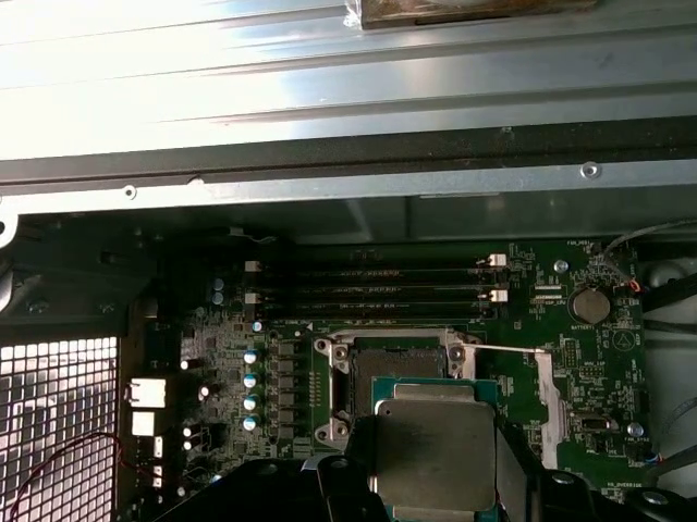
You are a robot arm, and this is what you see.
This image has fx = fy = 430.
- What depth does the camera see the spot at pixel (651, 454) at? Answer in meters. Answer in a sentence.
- The z-distance from the camera to the spot at pixel (651, 454) is 0.235 m.
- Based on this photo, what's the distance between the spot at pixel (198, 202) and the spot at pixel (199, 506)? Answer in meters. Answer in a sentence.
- The real-world distance between the spot at pixel (198, 202) and the spot at pixel (199, 506) is approximately 0.083 m.
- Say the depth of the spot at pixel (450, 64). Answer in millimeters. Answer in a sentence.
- The distance between the lens and the spot at pixel (450, 64) is 295 mm.
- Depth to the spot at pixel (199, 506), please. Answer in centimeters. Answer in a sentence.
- In this image, the depth of the spot at pixel (199, 506) is roughly 9.1 cm.
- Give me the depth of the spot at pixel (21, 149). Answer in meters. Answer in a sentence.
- The distance between the lens and the spot at pixel (21, 149) is 0.346 m.
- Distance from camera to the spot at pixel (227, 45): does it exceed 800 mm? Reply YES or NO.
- NO
